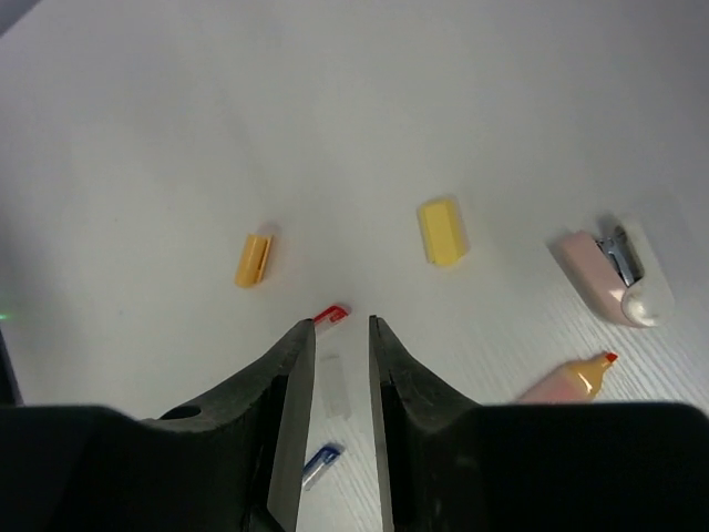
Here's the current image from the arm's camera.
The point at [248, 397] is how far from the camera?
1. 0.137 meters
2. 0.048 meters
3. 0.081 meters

3. 0.081 meters

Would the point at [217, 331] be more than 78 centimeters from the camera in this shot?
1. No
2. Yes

1. No

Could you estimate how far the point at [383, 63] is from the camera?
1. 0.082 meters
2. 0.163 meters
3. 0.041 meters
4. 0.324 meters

4. 0.324 meters

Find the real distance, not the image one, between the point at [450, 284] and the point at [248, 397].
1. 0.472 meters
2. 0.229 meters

2. 0.229 meters

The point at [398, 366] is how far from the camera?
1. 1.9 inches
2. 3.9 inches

2. 3.9 inches

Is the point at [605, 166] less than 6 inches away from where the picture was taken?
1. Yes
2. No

2. No

